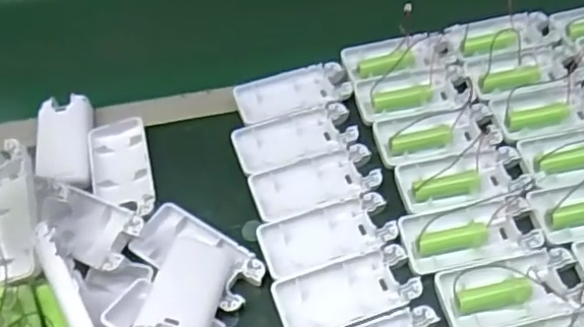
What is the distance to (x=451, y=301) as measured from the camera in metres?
0.411

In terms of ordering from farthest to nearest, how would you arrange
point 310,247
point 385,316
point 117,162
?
point 117,162, point 310,247, point 385,316

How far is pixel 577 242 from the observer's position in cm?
43.2

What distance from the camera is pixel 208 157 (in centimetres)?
50.0

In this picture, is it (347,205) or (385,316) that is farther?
(347,205)

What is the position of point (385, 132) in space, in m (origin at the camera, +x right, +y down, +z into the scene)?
(0.074, -0.025, 0.495)

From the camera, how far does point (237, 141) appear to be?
0.497m

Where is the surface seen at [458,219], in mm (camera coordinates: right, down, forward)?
(121, 41, 453)

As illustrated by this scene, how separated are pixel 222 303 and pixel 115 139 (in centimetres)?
17.2

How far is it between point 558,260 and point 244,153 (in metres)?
0.242

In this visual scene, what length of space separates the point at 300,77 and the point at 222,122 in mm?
79

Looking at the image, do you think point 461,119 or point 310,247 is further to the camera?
point 461,119

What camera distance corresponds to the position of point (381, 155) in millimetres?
490

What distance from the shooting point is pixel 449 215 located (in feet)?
1.501

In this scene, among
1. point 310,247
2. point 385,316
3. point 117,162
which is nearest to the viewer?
point 385,316

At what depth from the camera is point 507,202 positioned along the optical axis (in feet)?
1.488

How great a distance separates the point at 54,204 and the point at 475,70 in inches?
14.02

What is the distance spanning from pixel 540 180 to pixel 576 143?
0.052m

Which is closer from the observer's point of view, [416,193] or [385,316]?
[385,316]

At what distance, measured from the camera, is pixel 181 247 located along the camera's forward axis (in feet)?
1.375

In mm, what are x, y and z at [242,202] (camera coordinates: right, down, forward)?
(-38, 30, 478)

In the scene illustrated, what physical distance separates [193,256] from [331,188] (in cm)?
12.7

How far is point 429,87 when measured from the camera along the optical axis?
0.520 m
